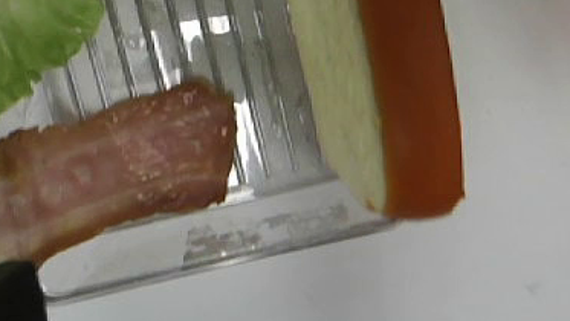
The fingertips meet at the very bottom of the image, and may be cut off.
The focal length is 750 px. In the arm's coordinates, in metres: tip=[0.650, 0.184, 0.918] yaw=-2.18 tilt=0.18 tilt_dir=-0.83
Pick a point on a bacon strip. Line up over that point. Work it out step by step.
Bacon strip: at (46, 190)
Spot straight below the gripper: (321, 115)
Error right in the image ≈ -0.097 m
Error up in the image ≈ -0.026 m
Image right, in the arm's axes = (cos(yaw), sin(yaw)) = (cos(-2.18), sin(-2.18)) = (-0.572, -0.820)
Image up, in the arm's axes = (-sin(yaw), cos(yaw)) = (0.820, -0.572)
Move = error right × image right + error up × image up = -0.097 × (-0.572, -0.820) + (-0.026) × (0.820, -0.572) = (0.034, 0.094) m
New position = tip + move = (0.650, 0.184) + (0.034, 0.094) = (0.684, 0.278) m
Distance to move = √(0.034² + 0.094²) = 0.100 m
Already lined up (within 0.02 m)? 0.100 ≥ 0.02, so no
